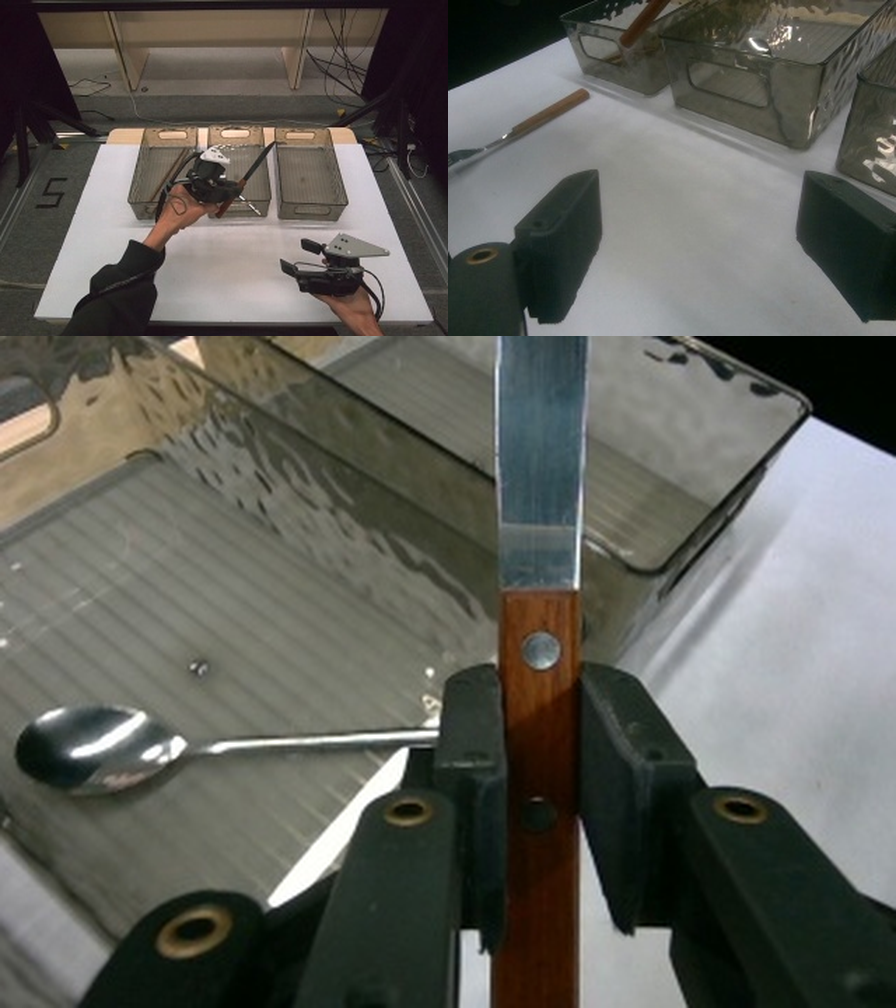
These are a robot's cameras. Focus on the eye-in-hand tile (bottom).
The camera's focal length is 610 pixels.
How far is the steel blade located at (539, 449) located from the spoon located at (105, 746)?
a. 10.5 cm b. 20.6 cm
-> b
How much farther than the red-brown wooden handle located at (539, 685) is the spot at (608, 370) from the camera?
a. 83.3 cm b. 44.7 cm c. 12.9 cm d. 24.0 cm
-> d
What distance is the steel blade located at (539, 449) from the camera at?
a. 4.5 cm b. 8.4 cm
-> b
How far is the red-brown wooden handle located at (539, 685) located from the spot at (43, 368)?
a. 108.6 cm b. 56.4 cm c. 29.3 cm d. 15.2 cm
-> c
